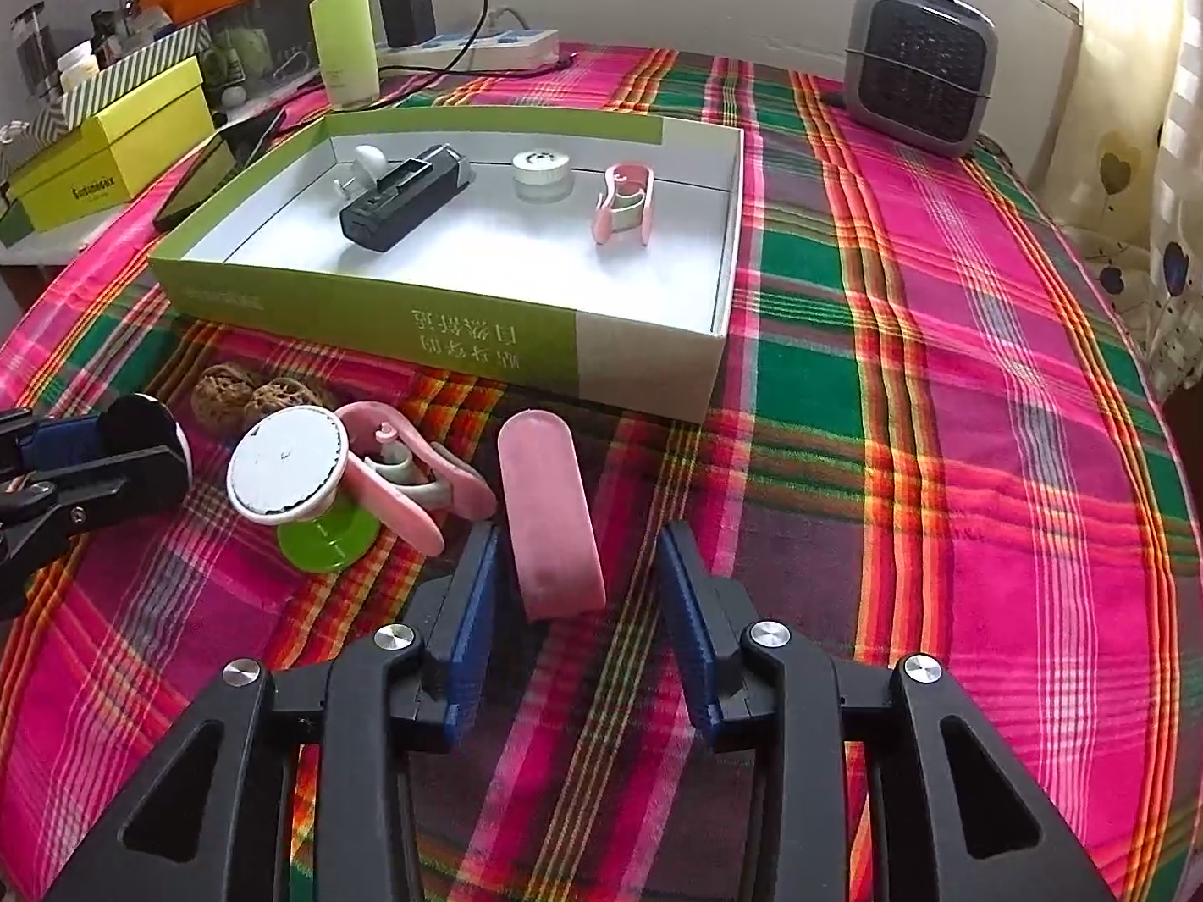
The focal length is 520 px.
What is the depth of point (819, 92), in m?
0.37
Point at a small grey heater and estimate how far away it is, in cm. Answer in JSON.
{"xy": [923, 63], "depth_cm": 25.5}
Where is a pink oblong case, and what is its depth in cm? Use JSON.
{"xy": [550, 521], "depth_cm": 11.2}
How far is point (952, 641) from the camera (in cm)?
10.3
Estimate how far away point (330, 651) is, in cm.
11.1
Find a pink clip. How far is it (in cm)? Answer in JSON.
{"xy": [419, 495], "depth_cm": 12.4}
